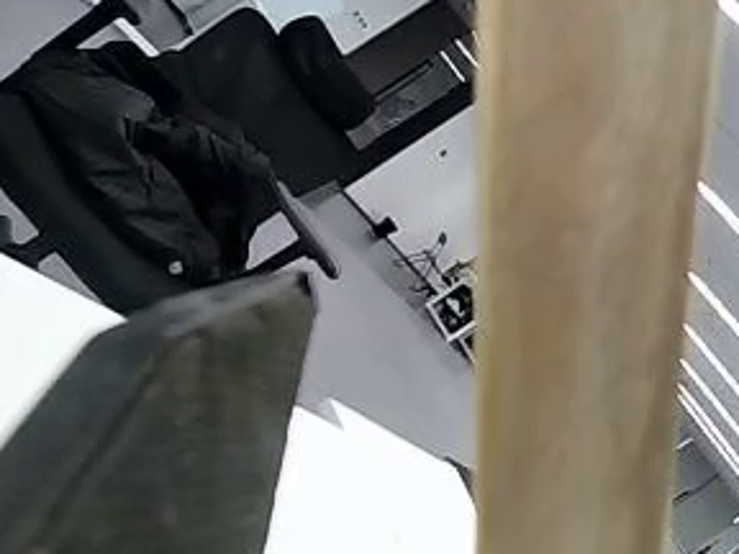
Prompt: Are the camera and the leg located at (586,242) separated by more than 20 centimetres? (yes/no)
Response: No

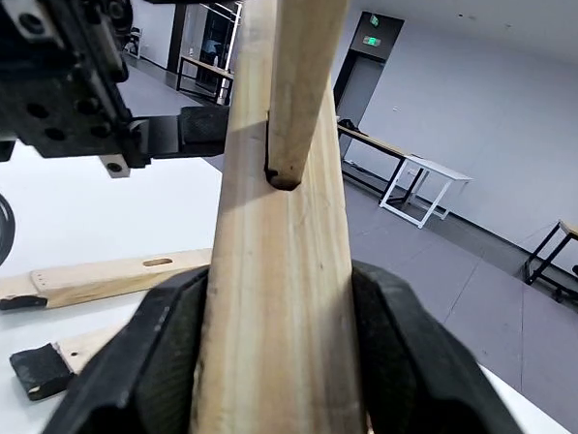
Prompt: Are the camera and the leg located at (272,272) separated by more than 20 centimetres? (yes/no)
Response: No

